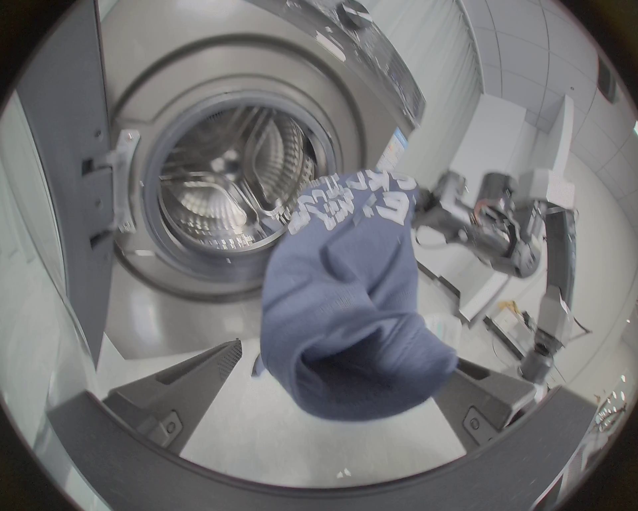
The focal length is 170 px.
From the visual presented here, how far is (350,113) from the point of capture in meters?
0.236

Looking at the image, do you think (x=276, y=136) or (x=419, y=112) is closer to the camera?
(x=419, y=112)

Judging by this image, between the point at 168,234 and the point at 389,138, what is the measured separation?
1.457ft

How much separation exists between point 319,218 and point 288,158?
1.522 ft

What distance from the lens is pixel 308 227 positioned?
16.6cm

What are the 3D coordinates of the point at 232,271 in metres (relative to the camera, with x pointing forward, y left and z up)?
(0.309, 0.165, -0.033)

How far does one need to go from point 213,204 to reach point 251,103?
396 mm

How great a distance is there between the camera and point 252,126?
38.9cm

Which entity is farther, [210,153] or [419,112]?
[210,153]

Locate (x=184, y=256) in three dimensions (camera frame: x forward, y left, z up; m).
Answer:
(0.236, 0.215, -0.003)

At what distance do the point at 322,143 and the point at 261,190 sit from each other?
352 millimetres

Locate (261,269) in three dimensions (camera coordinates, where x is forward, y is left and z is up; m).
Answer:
(0.349, 0.119, -0.030)

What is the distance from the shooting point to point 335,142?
0.266m

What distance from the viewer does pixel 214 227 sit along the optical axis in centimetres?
49.2

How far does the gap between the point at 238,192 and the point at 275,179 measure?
13.2 centimetres

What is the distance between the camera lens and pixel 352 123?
253 mm

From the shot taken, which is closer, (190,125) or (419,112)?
(190,125)

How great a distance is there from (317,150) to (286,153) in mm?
313

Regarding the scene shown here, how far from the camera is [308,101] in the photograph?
7.78 inches

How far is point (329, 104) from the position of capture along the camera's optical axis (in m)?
0.213

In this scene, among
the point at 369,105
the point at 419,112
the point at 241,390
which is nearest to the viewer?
the point at 369,105

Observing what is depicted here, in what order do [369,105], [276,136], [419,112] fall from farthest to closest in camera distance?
[276,136] → [419,112] → [369,105]

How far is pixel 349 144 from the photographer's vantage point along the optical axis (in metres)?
0.280
